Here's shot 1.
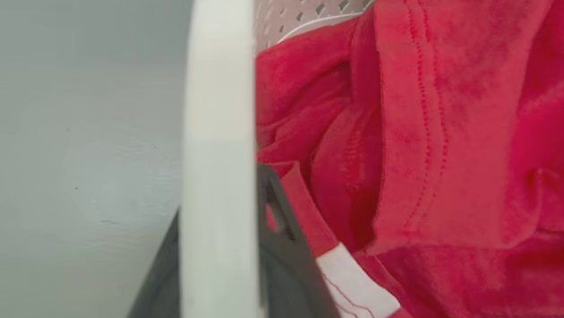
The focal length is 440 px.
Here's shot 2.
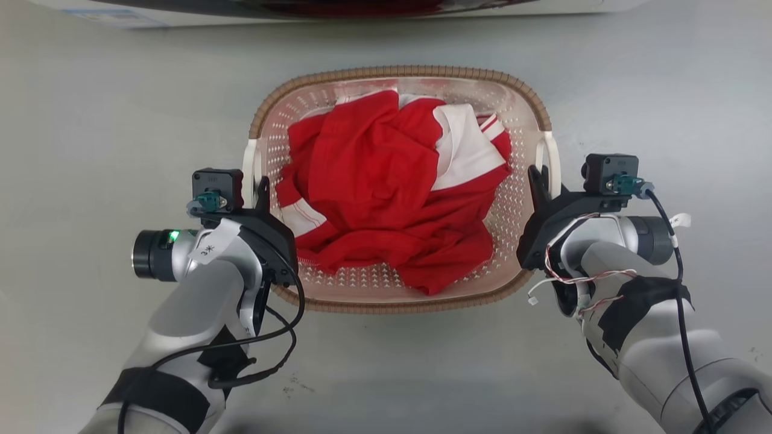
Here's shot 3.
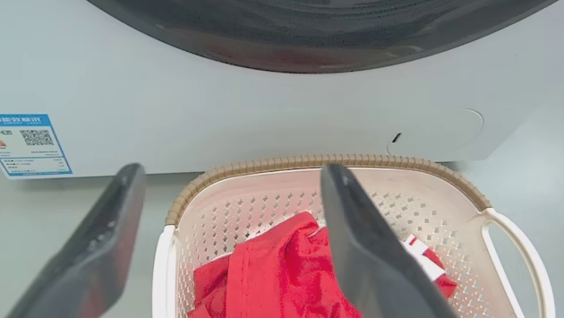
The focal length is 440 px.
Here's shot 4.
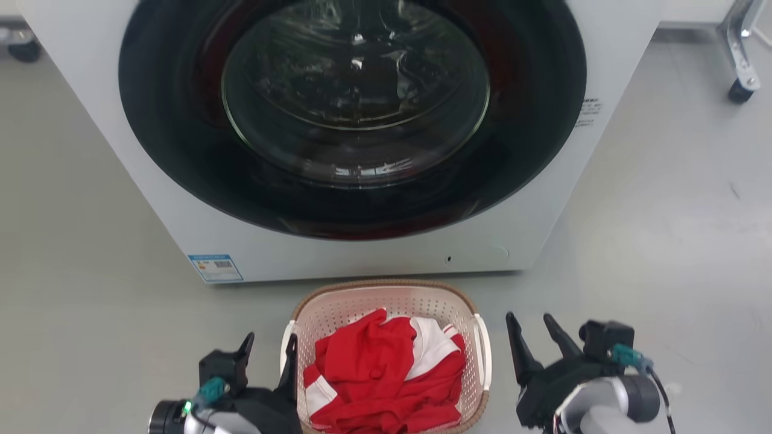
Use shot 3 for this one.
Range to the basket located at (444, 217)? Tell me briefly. Roughly 452 mm.
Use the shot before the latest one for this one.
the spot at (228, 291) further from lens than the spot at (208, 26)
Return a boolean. True
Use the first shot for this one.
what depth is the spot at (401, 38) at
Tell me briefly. Roughly 148 mm from the viewpoint.
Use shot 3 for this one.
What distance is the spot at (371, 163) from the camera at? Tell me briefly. Close to 419 mm.
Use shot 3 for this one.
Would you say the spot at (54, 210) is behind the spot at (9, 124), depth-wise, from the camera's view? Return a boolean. True
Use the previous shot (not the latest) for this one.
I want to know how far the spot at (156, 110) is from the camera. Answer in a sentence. It's 419 mm away.
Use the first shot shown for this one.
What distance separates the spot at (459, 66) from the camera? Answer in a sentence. That's 146 mm.
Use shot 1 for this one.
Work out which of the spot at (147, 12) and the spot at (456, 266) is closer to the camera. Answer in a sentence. It looks like the spot at (456, 266) is nearer.
